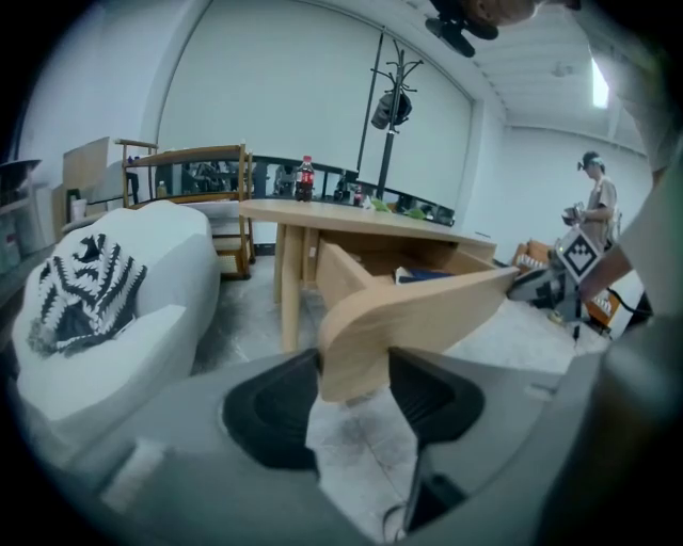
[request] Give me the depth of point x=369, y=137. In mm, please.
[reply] About 1230 millimetres.
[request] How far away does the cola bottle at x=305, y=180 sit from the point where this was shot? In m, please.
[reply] About 0.487 metres.
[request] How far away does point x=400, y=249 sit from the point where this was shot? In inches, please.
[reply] About 17.6 inches.
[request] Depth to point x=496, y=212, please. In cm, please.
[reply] About 236.3 centimetres.
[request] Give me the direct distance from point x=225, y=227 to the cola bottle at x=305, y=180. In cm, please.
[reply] About 82.9 centimetres.
